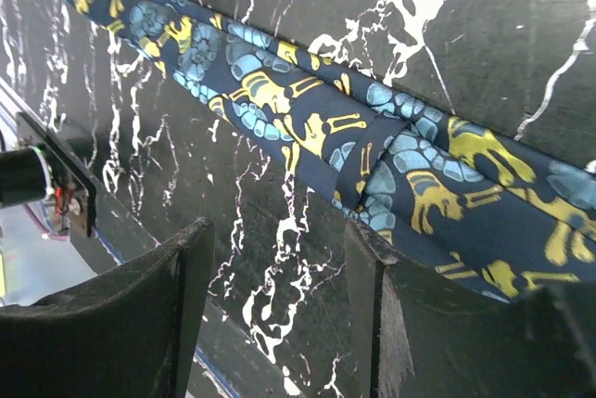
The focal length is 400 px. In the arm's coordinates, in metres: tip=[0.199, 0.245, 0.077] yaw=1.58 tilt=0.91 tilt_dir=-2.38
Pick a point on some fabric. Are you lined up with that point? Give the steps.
Fabric: at (498, 214)
Spot straight below the gripper: (349, 197)
Error right in the image ≈ 0.062 m
Error up in the image ≈ 0.003 m
Image right, in the arm's axes = (cos(yaw), sin(yaw)) = (cos(1.58), sin(1.58)) = (-0.009, 1.000)
Image up, in the arm's axes = (-sin(yaw), cos(yaw)) = (-1.000, -0.009)
Move = error right · image right + error up · image up = 0.062 · (-0.009, 1.000) + 0.003 · (-1.000, -0.009) = (-0.004, 0.062) m
New position = tip + move = (0.199, 0.245) + (-0.004, 0.062) = (0.195, 0.307) m
Length of the move = √((-0.004)² + 0.062²) = 0.062 m
Lined up (within 0.02 m)? 0.062 ≥ 0.02, so no
